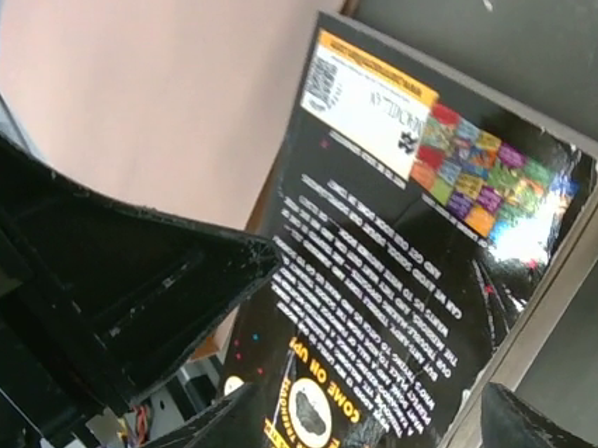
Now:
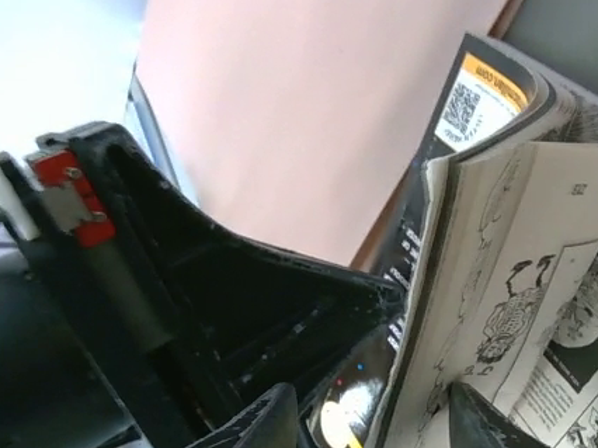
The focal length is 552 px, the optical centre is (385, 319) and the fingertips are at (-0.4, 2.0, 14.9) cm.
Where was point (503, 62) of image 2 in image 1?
[354, 35]
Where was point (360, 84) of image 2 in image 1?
[229, 72]
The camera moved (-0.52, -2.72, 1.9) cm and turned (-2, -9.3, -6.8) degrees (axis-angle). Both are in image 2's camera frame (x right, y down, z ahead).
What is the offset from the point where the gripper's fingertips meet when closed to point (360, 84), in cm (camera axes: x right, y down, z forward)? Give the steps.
Same point in image 1: (229, 72)
Lens distortion: small
Without the rotation = (229, 72) rotated by (2, 9.3, 6.8) degrees = (351, 44)
Disparity in y = 44 − 84 = -40 px
Pixels from centre = 44 − 319 = -275 px
Depth = (focal length × move down − pixels from centre × move ahead) / disparity = (552 × (-2.72) − (-275) × 1.9) / (-40) = (-1501.44 − (-522.5)) / (-40) = -978.94 / (-40) = 24.5 cm
Right of the camera = (x − centre x) × depth / focal length = (360 − 385) × 24.5 / 552 = -1.1 cm
Down from the camera = (y − centre y) × depth / focal length = (84 − 319) × 24.5 / 552 = -10.4 cm
From the fingertips = (right, down, depth) − fingertips = (-1.1, -10.4, 24.5) − (-0.4, 2.0, 14.9) = (-0.7, -12.4, 9.6) cm
If I closed now, would that point be between the fingertips? no
